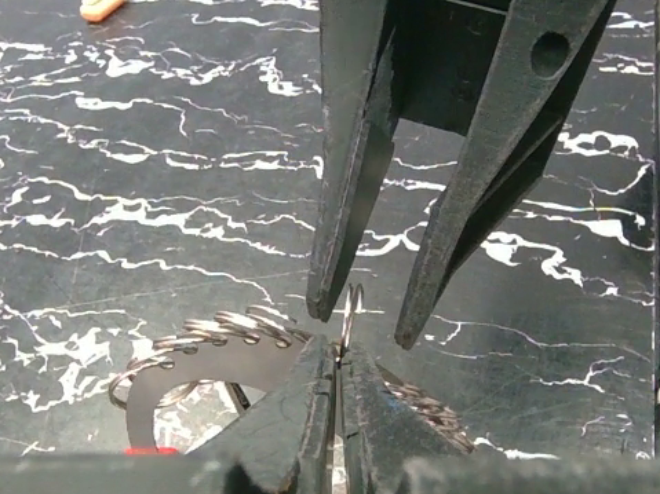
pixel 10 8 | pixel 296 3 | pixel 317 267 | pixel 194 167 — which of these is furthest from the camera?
pixel 10 8

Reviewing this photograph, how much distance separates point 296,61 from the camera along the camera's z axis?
1.605ft

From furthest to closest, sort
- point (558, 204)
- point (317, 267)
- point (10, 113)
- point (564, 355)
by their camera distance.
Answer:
point (10, 113), point (558, 204), point (564, 355), point (317, 267)

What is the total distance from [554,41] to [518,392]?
0.584 feet

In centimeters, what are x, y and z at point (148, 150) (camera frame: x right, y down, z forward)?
(-12.8, -6.7, 42.7)

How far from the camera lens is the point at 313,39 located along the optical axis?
0.511m

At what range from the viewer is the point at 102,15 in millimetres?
582

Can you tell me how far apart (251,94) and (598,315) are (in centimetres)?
29.9

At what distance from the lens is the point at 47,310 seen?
1.095ft

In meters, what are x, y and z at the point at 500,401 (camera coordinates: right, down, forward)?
(0.077, 0.070, 0.263)

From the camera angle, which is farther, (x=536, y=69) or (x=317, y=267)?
(x=317, y=267)

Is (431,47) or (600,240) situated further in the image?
(600,240)

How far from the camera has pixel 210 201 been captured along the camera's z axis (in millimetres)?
381

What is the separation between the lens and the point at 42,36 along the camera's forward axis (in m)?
0.573

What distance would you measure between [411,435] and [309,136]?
1.151 feet

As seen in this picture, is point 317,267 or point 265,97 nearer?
point 317,267

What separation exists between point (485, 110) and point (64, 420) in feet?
0.808

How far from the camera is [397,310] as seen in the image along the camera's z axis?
1.002 feet

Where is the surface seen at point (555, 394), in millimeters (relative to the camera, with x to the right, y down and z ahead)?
(102, 66, 262)

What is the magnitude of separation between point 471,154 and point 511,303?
0.178 m

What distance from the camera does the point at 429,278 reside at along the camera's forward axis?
0.488 ft

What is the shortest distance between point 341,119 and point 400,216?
0.209m

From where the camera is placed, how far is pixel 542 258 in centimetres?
31.8
